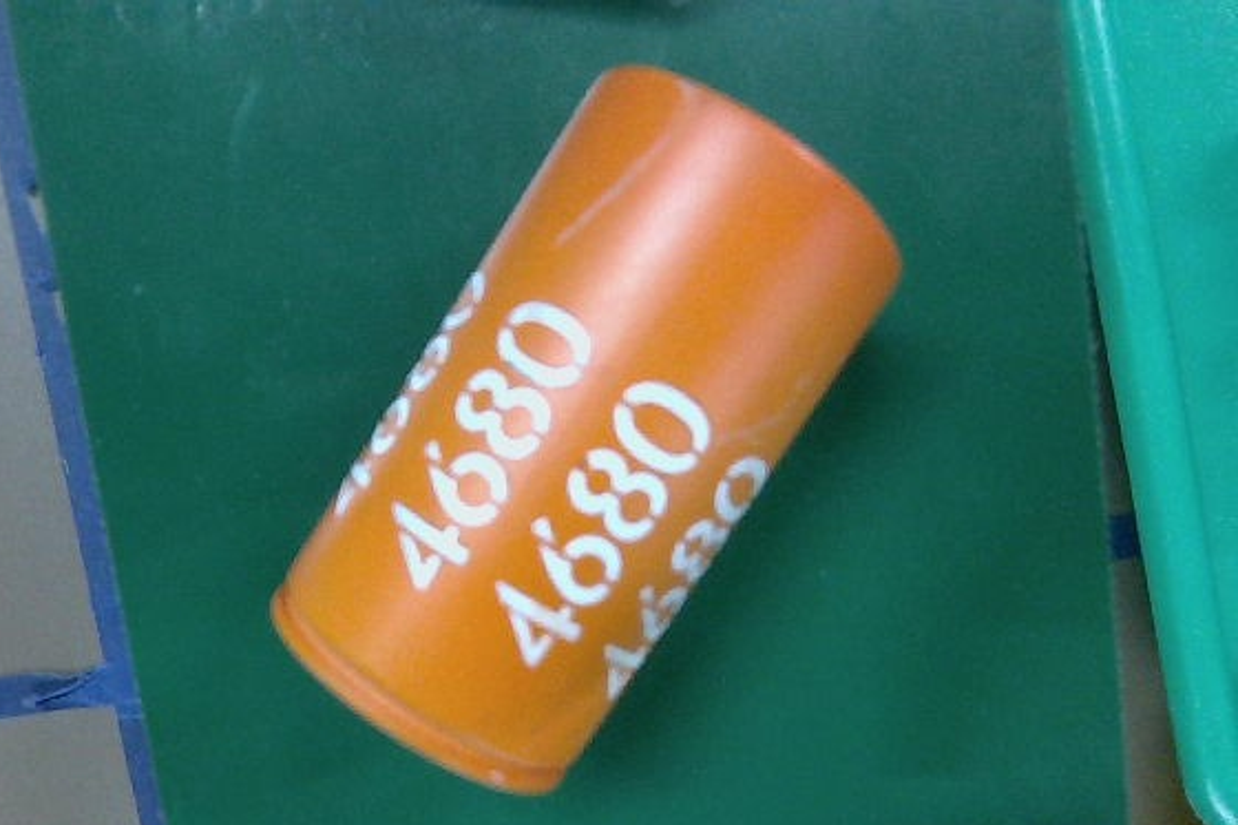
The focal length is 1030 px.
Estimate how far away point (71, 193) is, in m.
0.149
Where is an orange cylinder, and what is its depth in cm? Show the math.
Pixel: (686, 275)
Edge pixels: (392, 735), (780, 130)
Size in pixels = sqrt((780 - 392)**2 + (735 - 130)**2) = 719 px
Real size ~ 8.0 cm
Depth = focal length * real size / size in pixels = 1030 * 8.0 / 719 = 11.5 cm
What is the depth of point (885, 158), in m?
0.145
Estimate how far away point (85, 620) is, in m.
0.227
